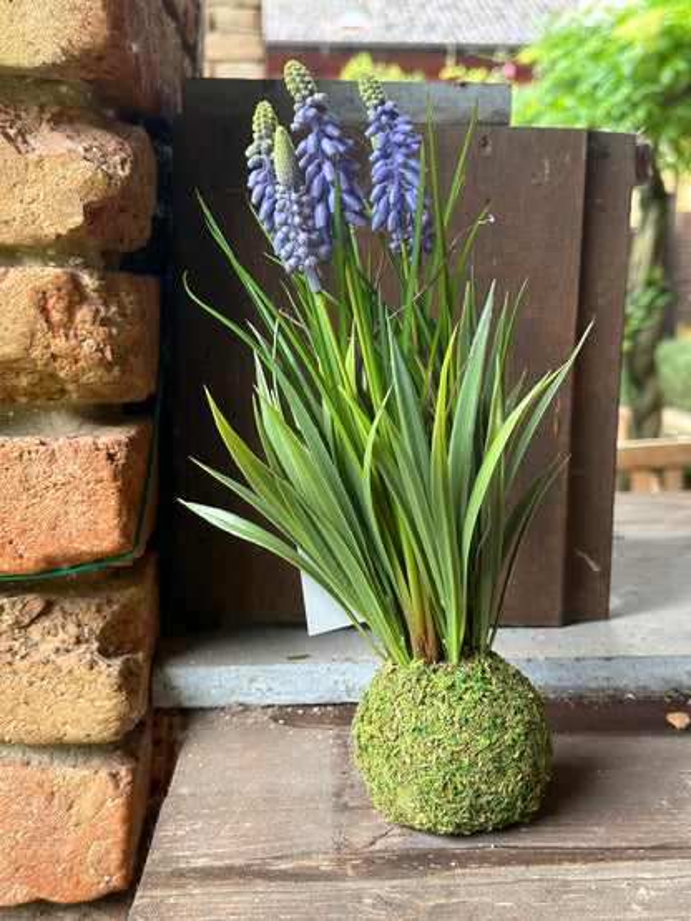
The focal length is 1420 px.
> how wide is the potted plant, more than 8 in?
no
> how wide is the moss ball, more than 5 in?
no
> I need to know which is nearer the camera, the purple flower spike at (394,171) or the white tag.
the purple flower spike
